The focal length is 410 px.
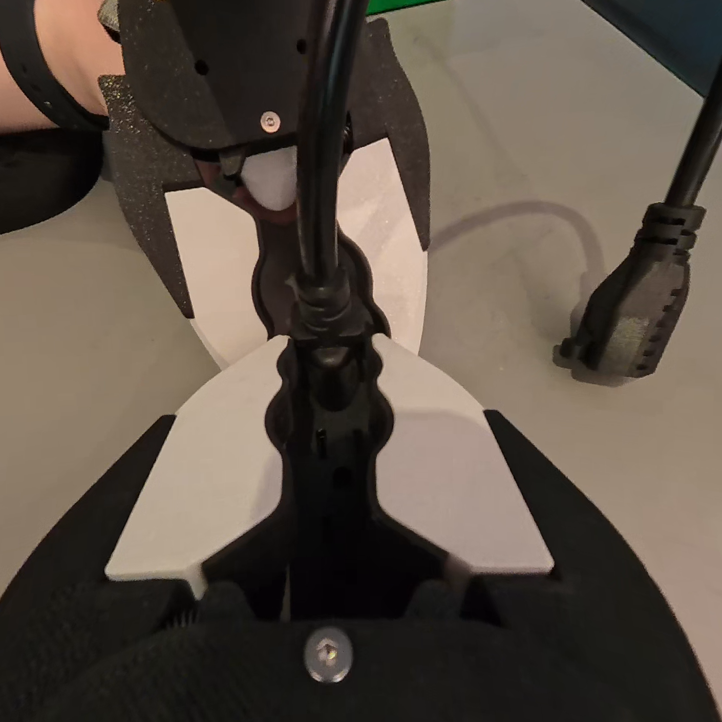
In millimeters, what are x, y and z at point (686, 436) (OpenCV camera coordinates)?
(130, 31, 175)

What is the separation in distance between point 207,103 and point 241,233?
37 mm

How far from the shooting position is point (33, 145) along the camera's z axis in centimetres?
21.9

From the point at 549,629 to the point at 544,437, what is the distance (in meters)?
0.124

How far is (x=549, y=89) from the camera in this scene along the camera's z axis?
0.284 meters

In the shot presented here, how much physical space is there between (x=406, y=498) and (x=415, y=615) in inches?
0.81

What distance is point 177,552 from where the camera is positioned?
0.064 metres

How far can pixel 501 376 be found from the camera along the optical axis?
0.605 feet

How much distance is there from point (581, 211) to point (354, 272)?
0.149 metres

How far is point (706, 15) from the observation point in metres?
0.332

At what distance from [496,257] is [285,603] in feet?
0.600

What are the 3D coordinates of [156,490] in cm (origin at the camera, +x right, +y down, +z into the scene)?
(-3.8, 2.4, 7.4)

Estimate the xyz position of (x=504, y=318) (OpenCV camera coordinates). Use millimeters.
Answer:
(66, -20, 199)

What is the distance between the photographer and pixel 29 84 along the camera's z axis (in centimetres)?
18.7

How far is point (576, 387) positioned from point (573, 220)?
0.326ft

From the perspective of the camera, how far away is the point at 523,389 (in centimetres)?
18.2

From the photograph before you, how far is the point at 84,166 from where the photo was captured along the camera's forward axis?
0.226m

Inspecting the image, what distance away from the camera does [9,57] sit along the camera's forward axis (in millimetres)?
179
